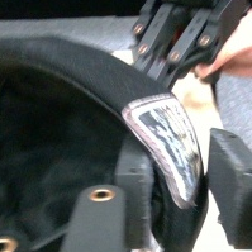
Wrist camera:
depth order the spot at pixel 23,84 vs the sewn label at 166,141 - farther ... The spot at pixel 23,84.
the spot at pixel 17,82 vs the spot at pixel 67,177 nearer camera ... The spot at pixel 17,82.
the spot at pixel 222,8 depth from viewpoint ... 8 inches.
